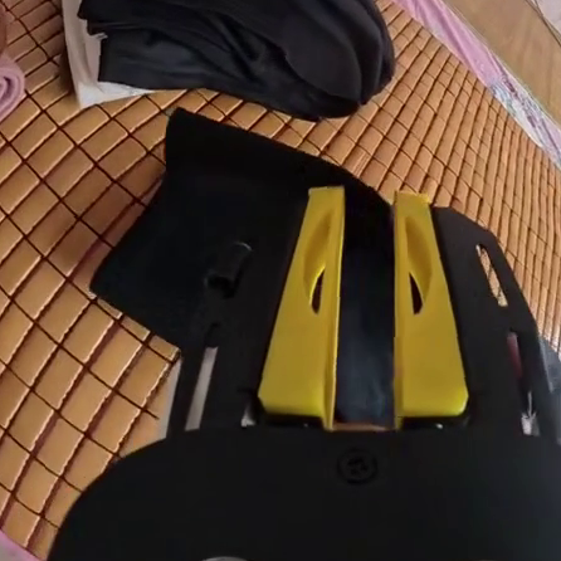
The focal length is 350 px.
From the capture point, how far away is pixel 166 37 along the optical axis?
0.203 m

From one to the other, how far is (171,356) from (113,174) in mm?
156

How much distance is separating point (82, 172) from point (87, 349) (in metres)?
0.141

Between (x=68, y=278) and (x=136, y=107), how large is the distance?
0.547 ft

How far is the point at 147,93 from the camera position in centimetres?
31.0

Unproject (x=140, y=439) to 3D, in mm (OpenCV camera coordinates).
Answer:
(-110, 123, 258)

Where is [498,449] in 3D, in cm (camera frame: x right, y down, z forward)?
(3.4, 3.1, 5.0)

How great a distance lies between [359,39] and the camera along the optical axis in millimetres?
270

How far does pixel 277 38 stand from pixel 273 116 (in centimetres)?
13.7

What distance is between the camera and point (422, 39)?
1.638 ft

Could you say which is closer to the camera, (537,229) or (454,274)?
(454,274)

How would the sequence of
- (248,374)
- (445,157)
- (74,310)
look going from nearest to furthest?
(248,374) → (74,310) → (445,157)

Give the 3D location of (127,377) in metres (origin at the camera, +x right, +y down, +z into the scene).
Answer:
(-0.118, 0.077, 0.266)

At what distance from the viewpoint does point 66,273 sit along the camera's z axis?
0.263m

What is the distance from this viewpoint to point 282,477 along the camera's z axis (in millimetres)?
55

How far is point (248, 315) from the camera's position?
0.085m

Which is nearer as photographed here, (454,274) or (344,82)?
(454,274)

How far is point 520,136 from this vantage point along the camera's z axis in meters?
0.553

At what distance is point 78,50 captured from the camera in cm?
23.9

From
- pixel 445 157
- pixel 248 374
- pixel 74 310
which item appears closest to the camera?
pixel 248 374

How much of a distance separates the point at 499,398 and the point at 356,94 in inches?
11.41

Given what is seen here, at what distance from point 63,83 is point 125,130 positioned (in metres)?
0.083
